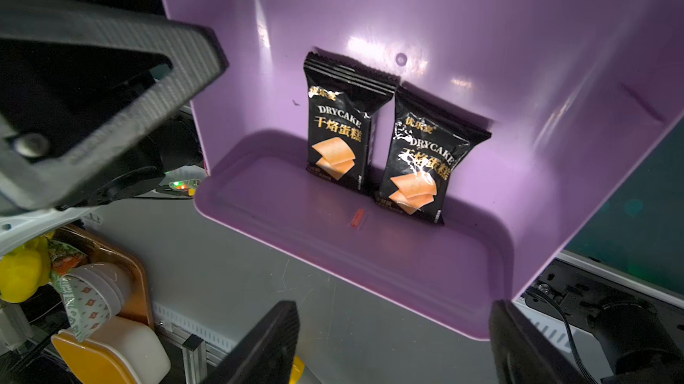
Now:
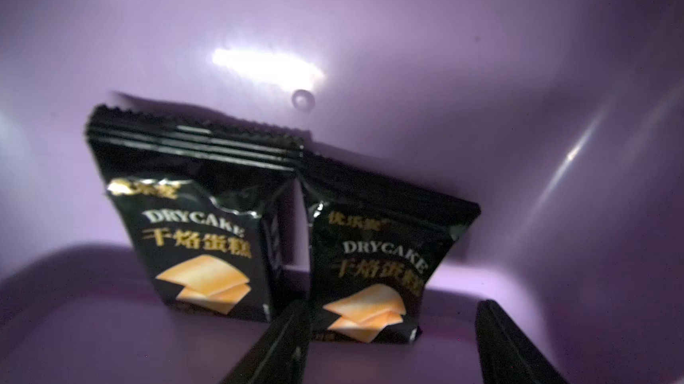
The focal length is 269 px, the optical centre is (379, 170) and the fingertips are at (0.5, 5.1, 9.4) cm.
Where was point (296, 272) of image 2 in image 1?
[378, 169]
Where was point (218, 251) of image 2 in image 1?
[345, 135]
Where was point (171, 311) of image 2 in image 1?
[309, 174]
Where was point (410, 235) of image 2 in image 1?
[447, 140]
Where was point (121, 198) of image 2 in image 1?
[312, 97]
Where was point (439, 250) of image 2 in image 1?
[463, 152]
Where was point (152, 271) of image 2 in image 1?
[310, 143]
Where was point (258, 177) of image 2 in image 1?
[373, 96]
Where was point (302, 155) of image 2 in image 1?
[396, 87]
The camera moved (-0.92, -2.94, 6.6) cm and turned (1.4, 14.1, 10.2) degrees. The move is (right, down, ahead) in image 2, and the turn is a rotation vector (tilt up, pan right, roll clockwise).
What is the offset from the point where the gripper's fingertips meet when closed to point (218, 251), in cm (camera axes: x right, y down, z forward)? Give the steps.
Match in image 1: (345, 135)
Lens distortion: small, but non-square pixels can throw off triangulation
Estimated depth ≈ 9.0 cm
Right of the camera = (x − centre x) × depth / focal length = (218 − 379) × 9.0 / 269 = -5.4 cm
Down from the camera = (y − centre y) × depth / focal length = (251 − 170) × 9.0 / 269 = 2.7 cm
From the fingertips = (right, down, depth) − fingertips = (-5.4, 2.7, 9.0) − (0.5, 5.1, 9.4) = (-5.9, -2.4, -0.4) cm
Would closing now pinch that exact spot? no
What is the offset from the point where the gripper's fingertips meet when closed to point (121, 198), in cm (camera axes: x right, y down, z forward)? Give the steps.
Match in image 1: (312, 97)
Lens distortion: small
Corrected for the turn = (312, 97) rotated by (-1.4, -14.1, -10.2) degrees = (223, 117)
Disparity in x = 223 − 121 = 102 px
Pixels from centre = 223 − 379 = -156 px
Depth = (focal length × move right − pixels from centre × move ahead) / disparity = (269 × (-0.92) − (-156) × 6.6) / 102 = (-247.48 − (-1029.6)) / 102 = 782.12 / 102 = 7.7 cm
Right of the camera = (x − centre x) × depth / focal length = (121 − 379) × 7.7 / 269 = -7.4 cm
Down from the camera = (y − centre y) × depth / focal length = (198 − 170) × 7.7 / 269 = 0.8 cm
From the fingertips = (right, down, depth) − fingertips = (-7.4, 0.8, 7.7) − (0.5, 5.1, 9.4) = (-7.9, -4.3, -1.7) cm
Would closing now pinch that exact spot? no
